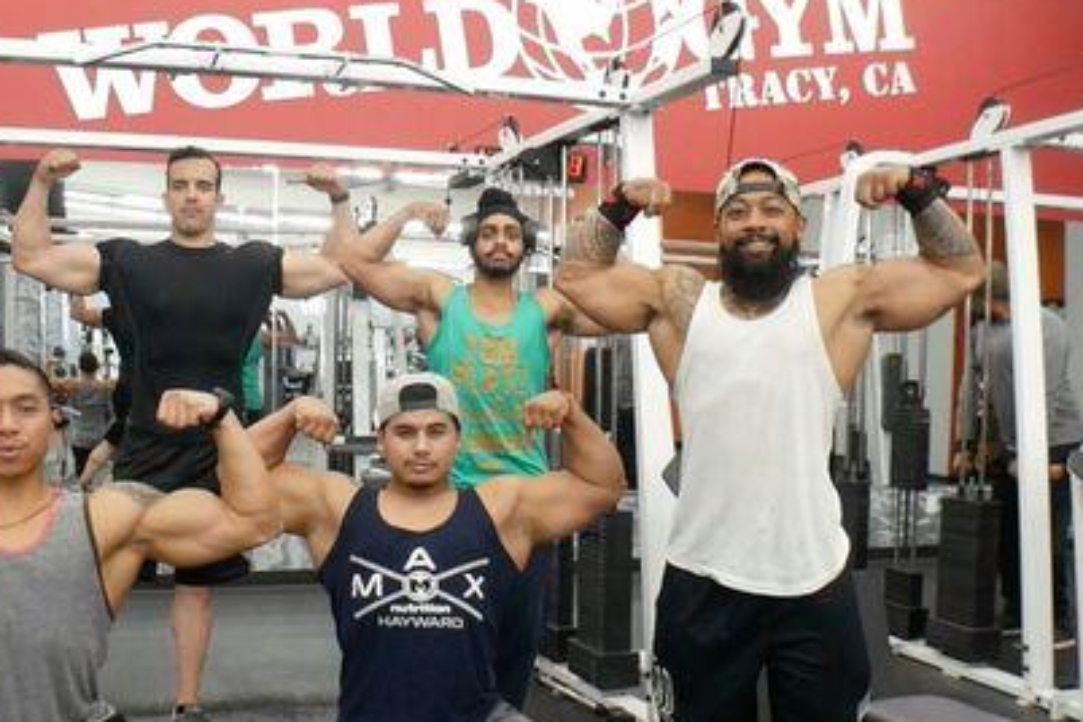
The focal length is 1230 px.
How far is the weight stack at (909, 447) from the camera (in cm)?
480.3
